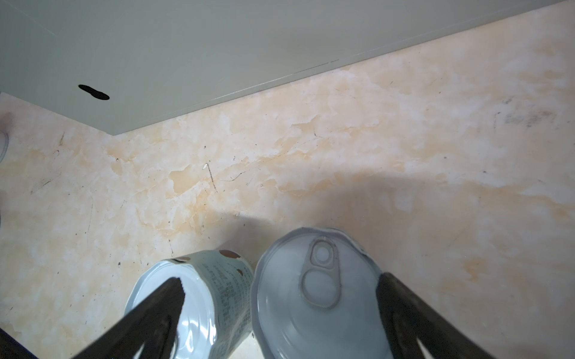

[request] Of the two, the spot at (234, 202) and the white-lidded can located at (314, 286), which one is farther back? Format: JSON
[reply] {"estimate": "spot at (234, 202)"}
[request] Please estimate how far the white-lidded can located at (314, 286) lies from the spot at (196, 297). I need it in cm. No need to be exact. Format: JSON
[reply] {"estimate_cm": 7}
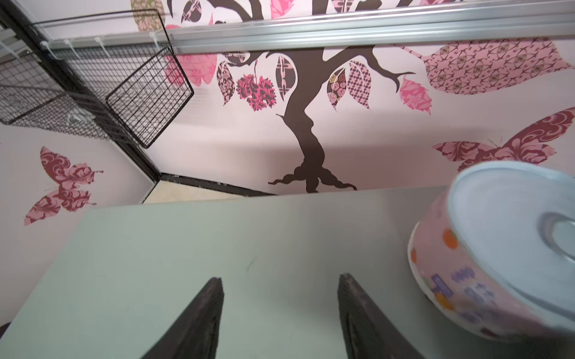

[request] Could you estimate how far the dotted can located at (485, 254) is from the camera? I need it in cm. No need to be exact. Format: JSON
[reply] {"estimate_cm": 9}
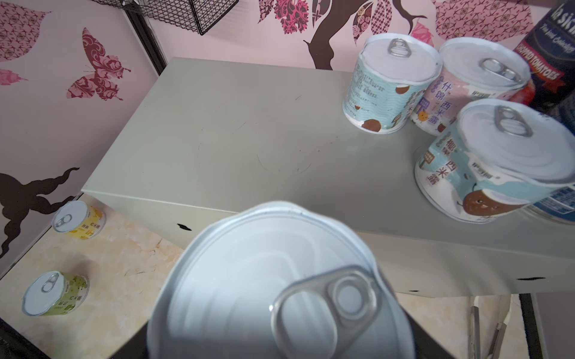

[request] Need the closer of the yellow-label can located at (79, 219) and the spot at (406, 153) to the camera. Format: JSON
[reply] {"estimate": "spot at (406, 153)"}
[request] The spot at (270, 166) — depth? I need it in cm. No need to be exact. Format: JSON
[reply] {"estimate_cm": 20}
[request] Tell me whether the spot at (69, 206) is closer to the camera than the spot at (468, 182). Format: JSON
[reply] {"estimate": false}
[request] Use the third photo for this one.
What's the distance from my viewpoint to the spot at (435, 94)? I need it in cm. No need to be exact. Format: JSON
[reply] {"estimate_cm": 20}
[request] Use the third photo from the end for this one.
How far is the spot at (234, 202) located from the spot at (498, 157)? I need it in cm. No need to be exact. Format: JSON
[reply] {"estimate_cm": 21}
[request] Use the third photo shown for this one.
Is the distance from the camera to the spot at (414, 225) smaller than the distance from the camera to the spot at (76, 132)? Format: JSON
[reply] {"estimate": true}
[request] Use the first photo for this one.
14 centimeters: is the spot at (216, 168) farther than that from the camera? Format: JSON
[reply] {"estimate": true}
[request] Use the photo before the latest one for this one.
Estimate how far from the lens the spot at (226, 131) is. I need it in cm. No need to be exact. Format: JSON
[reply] {"estimate_cm": 52}
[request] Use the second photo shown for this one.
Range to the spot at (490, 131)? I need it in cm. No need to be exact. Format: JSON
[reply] {"estimate_cm": 34}
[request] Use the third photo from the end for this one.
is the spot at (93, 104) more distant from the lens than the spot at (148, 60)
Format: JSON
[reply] {"estimate": true}
